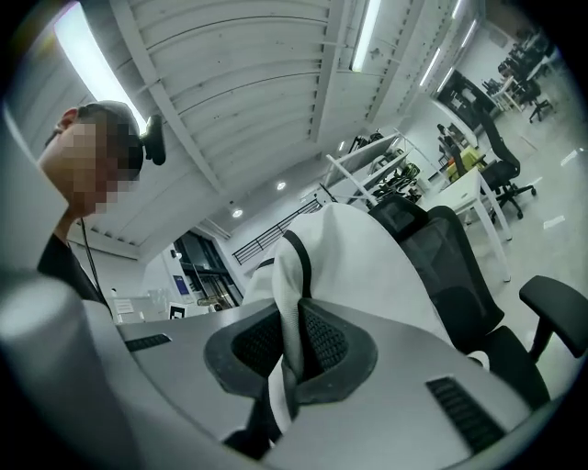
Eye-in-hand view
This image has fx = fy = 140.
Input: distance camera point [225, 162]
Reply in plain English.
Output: The depth is 1.83 m.
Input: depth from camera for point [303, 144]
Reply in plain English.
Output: About 2.45 m from the camera.
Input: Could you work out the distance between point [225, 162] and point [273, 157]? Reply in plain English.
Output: I get 0.86 m.
